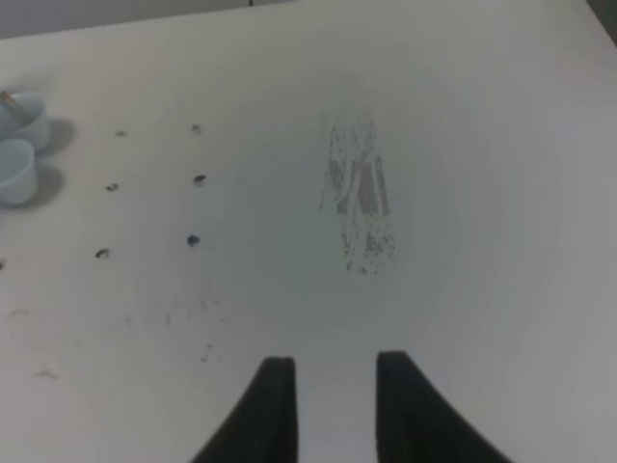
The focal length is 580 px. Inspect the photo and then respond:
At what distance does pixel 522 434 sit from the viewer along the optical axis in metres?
0.347

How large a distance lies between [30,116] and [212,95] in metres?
0.173

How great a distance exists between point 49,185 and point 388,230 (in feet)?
1.032

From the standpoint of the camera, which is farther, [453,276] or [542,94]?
[542,94]

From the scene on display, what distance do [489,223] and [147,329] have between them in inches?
10.65

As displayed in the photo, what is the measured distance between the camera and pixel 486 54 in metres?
0.590

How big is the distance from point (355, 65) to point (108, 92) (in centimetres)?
26.4

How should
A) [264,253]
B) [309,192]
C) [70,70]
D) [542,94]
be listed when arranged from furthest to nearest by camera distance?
[70,70] → [542,94] → [309,192] → [264,253]

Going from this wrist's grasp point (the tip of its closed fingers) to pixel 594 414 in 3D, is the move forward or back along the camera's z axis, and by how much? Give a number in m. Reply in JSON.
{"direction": "back", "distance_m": 0.022}

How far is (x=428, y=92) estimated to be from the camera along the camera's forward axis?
56.4 centimetres

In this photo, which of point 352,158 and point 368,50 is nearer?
point 352,158

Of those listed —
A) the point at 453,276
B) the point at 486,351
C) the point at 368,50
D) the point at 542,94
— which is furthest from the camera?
the point at 368,50

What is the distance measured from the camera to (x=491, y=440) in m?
0.348

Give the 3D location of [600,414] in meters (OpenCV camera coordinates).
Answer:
(0.048, 0.029, 0.097)

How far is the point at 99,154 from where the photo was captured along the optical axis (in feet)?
1.837

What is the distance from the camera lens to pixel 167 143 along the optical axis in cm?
55.9

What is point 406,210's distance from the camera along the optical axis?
0.471 metres

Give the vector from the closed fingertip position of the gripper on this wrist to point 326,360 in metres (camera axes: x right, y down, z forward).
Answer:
(0.008, 0.054, 0.274)

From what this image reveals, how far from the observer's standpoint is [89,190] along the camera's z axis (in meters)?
0.529

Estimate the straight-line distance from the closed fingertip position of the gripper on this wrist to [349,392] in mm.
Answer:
268

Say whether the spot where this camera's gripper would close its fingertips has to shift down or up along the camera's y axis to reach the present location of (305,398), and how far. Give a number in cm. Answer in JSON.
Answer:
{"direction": "down", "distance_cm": 7.5}

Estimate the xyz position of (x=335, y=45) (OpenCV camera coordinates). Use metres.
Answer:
(0.030, -0.206, 0.633)

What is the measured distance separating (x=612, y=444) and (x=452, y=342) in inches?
11.97

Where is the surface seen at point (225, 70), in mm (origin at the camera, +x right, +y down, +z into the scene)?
(-88, -177, 627)

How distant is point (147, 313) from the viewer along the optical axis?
0.436 m

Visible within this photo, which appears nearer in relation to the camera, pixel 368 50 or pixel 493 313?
pixel 493 313

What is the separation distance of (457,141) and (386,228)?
0.384ft
